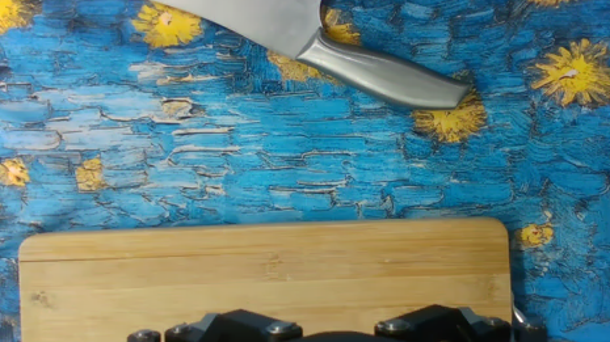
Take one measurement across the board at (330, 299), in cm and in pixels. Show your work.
Real span ≈ 33.2 cm
Endpoints: (22, 312), (509, 292)
Span in pixels = sqrt((509 - 22)^2 + (312 - 292)^2) = 487 px
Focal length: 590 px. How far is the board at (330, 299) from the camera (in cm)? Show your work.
Depth = focal length * real span / span in pixels = 590 * 33.2 / 487 = 40.2 cm
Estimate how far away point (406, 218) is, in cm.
42.3
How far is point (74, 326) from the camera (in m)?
0.403
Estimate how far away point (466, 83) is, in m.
0.425
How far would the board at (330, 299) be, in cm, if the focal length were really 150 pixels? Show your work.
Depth = focal length * real span / span in pixels = 150 * 33.2 / 487 = 10.2 cm
